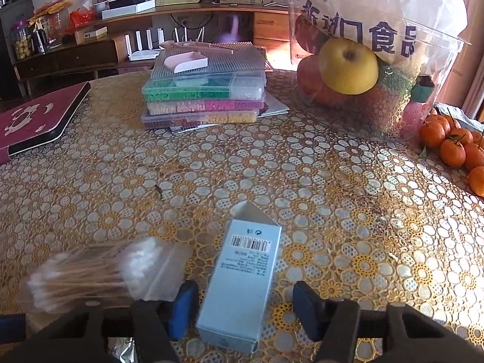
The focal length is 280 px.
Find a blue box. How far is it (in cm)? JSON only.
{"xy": [242, 273], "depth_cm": 14.3}
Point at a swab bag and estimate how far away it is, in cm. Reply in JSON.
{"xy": [103, 277], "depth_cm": 13.1}
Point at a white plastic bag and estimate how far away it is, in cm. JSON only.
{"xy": [404, 4], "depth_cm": 15.6}
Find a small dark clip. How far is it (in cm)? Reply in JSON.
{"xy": [159, 191], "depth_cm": 22.4}
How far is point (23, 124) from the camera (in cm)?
28.7
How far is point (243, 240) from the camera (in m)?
0.156
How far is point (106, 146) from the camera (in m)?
0.268
